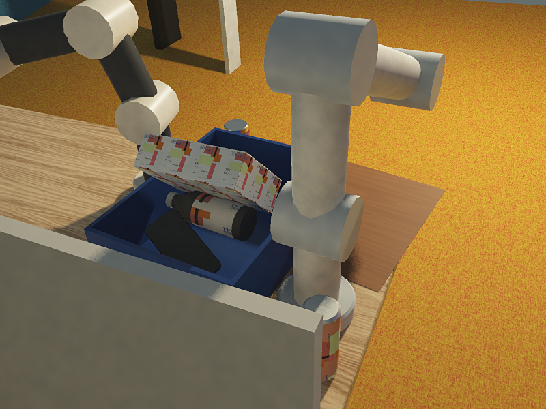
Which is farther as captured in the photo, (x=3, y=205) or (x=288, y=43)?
(x=3, y=205)

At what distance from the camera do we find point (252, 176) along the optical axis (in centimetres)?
83.6

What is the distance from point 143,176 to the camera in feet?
3.705

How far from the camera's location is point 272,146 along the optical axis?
107.8cm

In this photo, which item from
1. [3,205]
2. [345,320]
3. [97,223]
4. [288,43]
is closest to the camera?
[288,43]

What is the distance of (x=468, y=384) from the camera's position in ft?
5.030

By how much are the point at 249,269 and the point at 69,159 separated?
736 mm

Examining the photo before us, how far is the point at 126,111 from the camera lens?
0.995 meters

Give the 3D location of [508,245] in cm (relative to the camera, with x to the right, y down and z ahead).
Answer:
(93.7, 16.4, 202.1)

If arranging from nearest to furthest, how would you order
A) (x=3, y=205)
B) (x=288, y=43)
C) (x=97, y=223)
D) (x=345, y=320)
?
(x=288, y=43) → (x=345, y=320) → (x=97, y=223) → (x=3, y=205)

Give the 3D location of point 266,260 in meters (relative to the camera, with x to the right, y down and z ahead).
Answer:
(-0.011, 0.092, 0.827)

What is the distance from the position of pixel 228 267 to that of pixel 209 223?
0.343 ft

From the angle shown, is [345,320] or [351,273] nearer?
[345,320]

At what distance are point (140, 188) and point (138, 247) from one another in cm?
17.1

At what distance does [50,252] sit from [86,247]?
0.126 feet

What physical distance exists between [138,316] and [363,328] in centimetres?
43.6

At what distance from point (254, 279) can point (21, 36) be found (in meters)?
0.615

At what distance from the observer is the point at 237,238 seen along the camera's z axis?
2.876 ft

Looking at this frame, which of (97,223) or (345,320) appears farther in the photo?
(97,223)

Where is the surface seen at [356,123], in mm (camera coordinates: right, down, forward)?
(476, -461, 2895)

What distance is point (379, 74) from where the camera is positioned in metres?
0.676

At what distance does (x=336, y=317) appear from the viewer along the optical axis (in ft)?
2.207

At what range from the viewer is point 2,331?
668 millimetres
